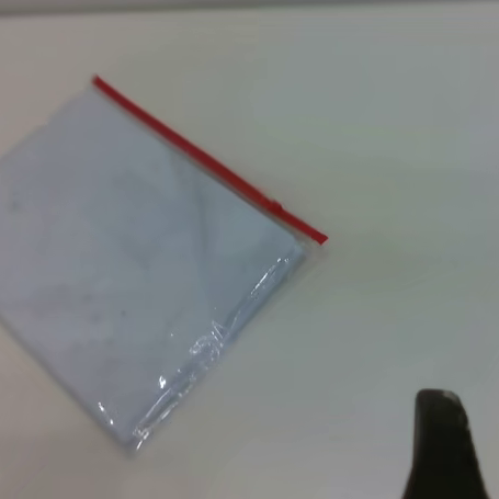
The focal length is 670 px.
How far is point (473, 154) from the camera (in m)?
0.602
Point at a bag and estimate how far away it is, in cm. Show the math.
Pixel: (132, 270)
Endpoints: (26, 347), (204, 152)
Size in pixels = √((204 − 26)² + (347 − 152)²) = 264 px
Actual size ≈ 22.8 cm
Depth = focal length × actual size ÷ size in pixels = 670 × 22.8 ÷ 264 = 57.9 cm
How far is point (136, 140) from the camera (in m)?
0.638
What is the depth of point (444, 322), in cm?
53.4
